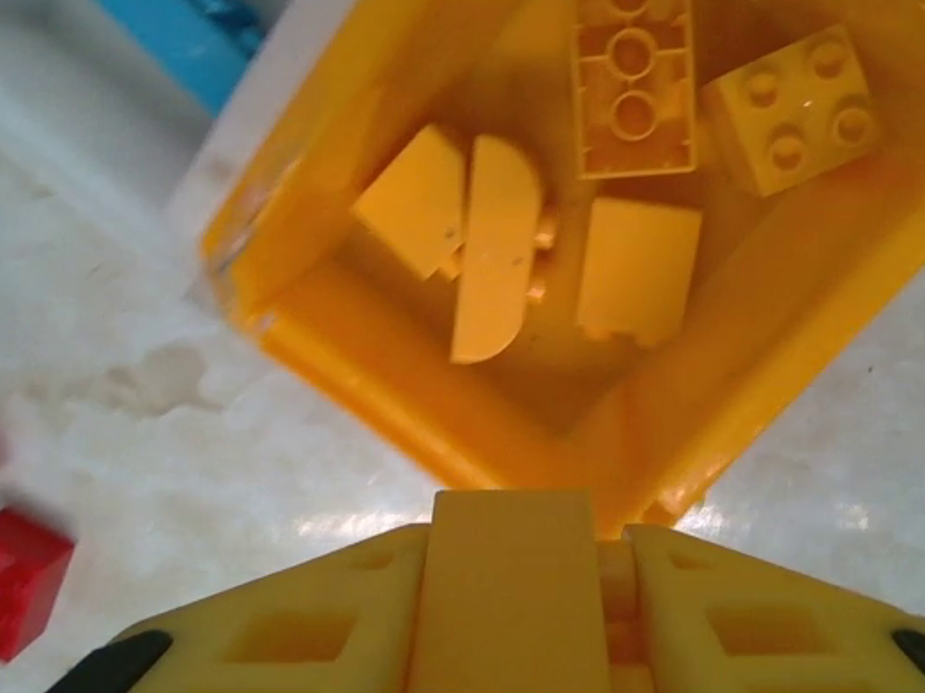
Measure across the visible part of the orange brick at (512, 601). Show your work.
True size ≈ 1.9 cm
Edges: (420, 601), (600, 601)
Size in pixels = 600 − 420 = 180 px
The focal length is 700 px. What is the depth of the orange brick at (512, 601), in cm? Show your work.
Depth = focal length × true size / size in pixels = 700 × 1.9 / 180 = 7.4 cm
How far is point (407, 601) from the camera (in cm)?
7.0
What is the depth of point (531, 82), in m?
0.208
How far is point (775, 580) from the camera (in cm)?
7.3
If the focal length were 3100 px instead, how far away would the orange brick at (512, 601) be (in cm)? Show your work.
Depth = focal length × true size / size in pixels = 3100 × 1.9 / 180 = 32.7 cm
